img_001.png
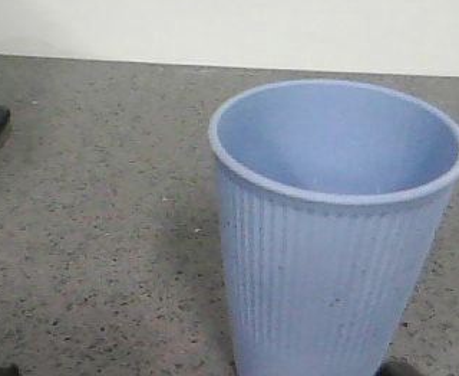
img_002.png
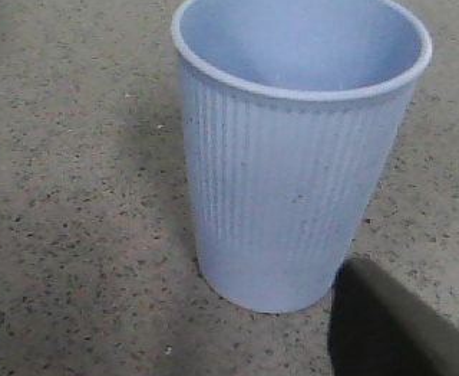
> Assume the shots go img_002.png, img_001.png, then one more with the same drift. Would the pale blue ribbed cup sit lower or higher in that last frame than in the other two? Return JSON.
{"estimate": "lower"}
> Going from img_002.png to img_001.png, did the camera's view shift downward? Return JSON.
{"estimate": "no"}
